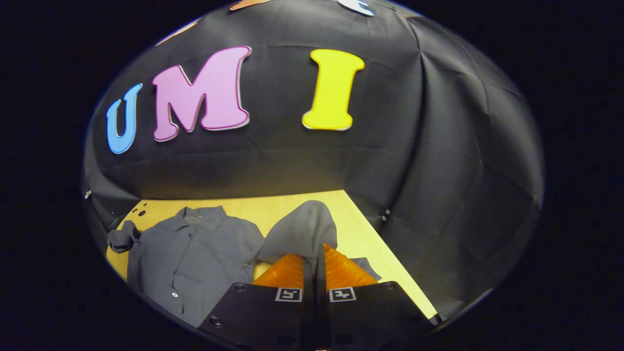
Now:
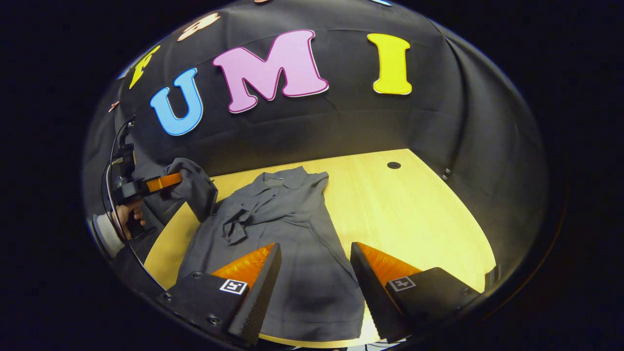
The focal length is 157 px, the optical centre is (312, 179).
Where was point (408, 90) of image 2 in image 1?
[347, 125]
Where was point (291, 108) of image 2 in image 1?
[211, 142]
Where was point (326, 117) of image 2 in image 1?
[246, 154]
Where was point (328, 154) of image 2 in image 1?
[250, 193]
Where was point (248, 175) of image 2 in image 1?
[173, 206]
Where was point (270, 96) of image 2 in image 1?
[189, 127]
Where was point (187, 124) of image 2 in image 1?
[123, 144]
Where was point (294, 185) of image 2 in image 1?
[210, 226]
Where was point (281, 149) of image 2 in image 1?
[202, 184]
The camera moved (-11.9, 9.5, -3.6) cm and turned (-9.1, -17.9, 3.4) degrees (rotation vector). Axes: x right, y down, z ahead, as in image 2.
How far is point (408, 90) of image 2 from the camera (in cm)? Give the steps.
Same point in image 1: (347, 125)
Lens distortion: too large to triangulate
Estimated depth ≈ 41.2 cm
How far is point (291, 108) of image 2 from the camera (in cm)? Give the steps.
Same point in image 1: (211, 142)
Lens distortion: too large to triangulate
Estimated depth ≈ 49.1 cm
